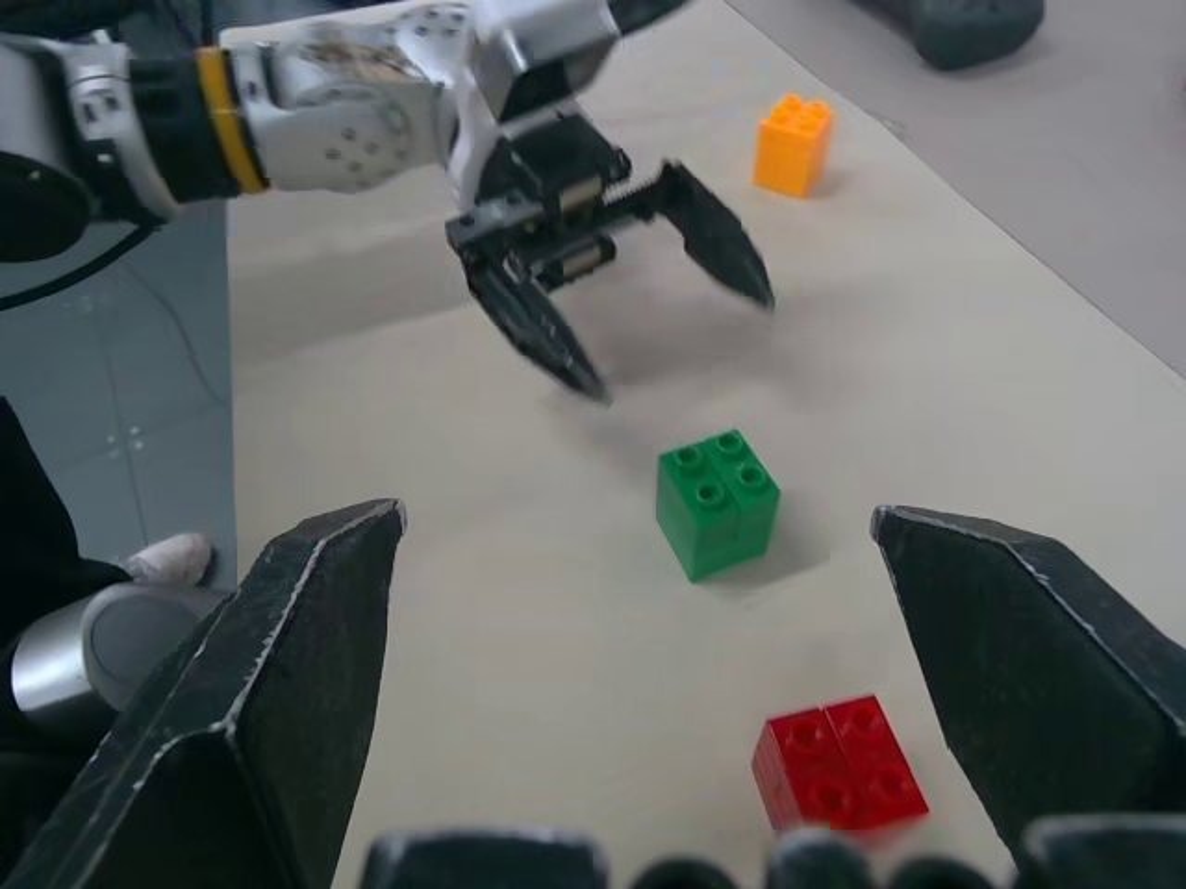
Input: Sharing only one half of the picture, left or right, which half would mostly leave out the orange-yellow cube at (x=797, y=130)?
Output: left
Input: A crop window starts centred on the image; to bring it closer to the orange-yellow cube at (x=797, y=130), should it slide left or right?
Output: right
Input: If a fog effect that thickens with distance were added to this image, which of the orange-yellow cube at (x=797, y=130) or the green cube at (x=718, y=495) would look more washed out?
Output: the orange-yellow cube
